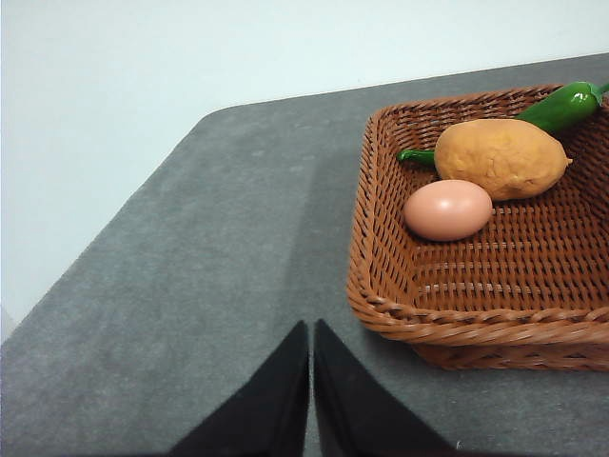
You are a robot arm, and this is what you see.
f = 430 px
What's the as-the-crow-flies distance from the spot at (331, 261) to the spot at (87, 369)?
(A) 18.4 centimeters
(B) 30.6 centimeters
A
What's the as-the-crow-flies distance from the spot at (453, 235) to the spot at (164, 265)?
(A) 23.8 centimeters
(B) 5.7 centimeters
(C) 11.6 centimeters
A
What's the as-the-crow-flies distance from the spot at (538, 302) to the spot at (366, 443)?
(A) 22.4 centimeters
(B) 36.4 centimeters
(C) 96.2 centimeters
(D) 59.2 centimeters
A
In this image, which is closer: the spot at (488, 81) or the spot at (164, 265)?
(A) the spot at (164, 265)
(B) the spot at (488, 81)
A
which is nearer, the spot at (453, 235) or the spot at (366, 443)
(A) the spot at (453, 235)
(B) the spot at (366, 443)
B
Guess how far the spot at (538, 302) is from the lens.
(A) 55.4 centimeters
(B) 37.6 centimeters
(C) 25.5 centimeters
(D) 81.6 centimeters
C
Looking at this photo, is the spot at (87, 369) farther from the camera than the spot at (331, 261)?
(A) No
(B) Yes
A
